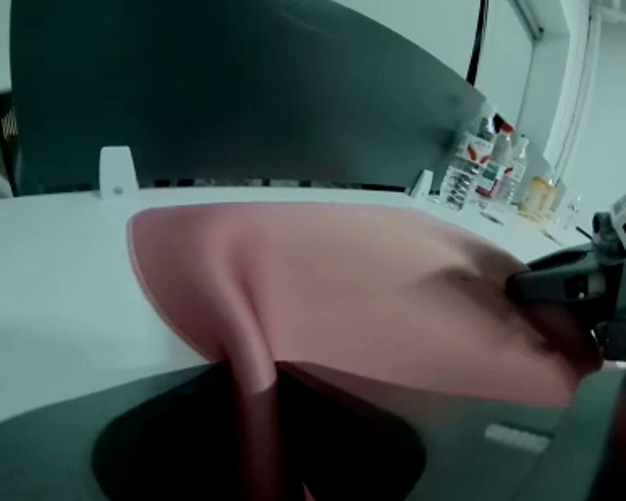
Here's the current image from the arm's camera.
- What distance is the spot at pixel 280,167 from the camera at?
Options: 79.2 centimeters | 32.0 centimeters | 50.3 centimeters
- 32.0 centimeters
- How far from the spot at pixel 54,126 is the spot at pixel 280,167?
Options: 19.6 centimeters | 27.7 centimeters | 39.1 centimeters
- 27.7 centimeters
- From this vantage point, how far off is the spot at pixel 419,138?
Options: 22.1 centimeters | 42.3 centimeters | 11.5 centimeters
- 42.3 centimeters
